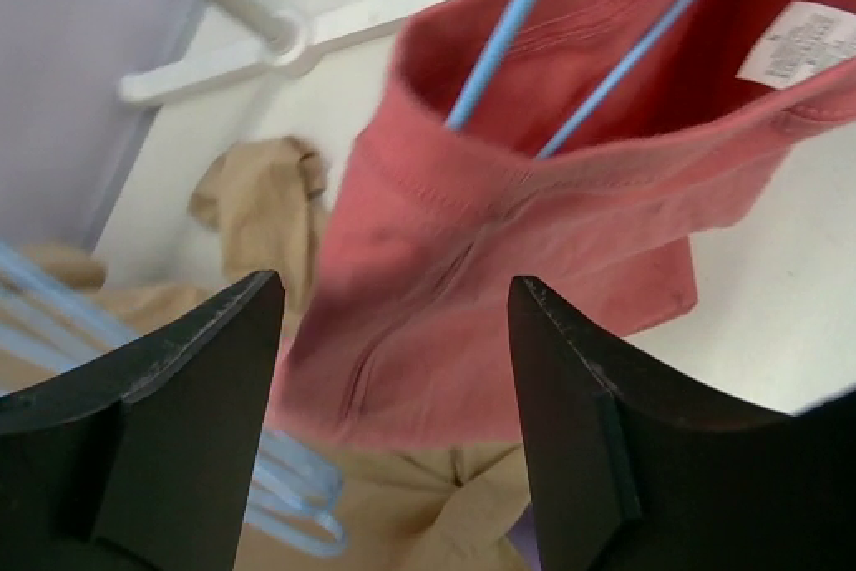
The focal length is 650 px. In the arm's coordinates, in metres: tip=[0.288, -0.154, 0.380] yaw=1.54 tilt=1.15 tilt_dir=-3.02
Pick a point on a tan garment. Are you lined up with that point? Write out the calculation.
Tan garment: pixel (257, 195)
Spot straight below the gripper: (411, 295)
Gap right in the picture ≈ -0.242 m
Gap up in the picture ≈ 0.126 m
Picture right, in the arm's axes = (cos(yaw), sin(yaw)) = (cos(1.54), sin(1.54)) = (0.031, 1.000)
Picture up, in the arm's axes = (-sin(yaw), cos(yaw)) = (-1.000, 0.031)
Move = gap right × picture right + gap up × picture up = -0.242 × (0.031, 1.000) + 0.126 × (-1.000, 0.031) = (-0.134, -0.238) m
New position = tip + move = (0.288, -0.154) + (-0.134, -0.238) = (0.154, -0.392) m
Distance to move = √((-0.134)² + (-0.238)²) = 0.273 m
Lined up (within 0.02 m)? 0.273 ≥ 0.02, so no
